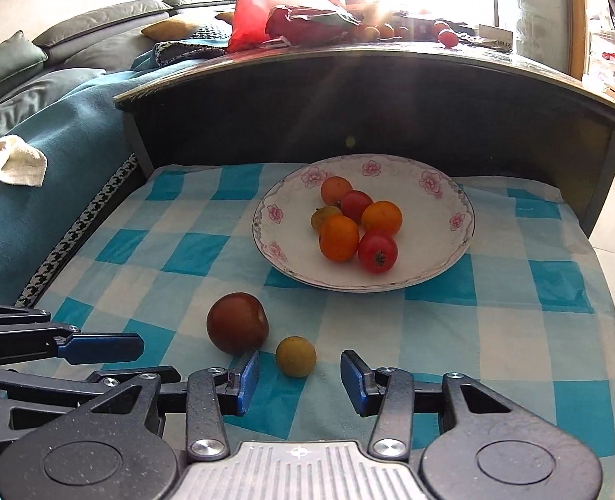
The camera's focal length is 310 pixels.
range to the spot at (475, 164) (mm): 296
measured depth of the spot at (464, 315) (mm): 195
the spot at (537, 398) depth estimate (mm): 137
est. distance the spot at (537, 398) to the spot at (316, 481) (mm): 178
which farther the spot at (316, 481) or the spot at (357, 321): spot at (357, 321)
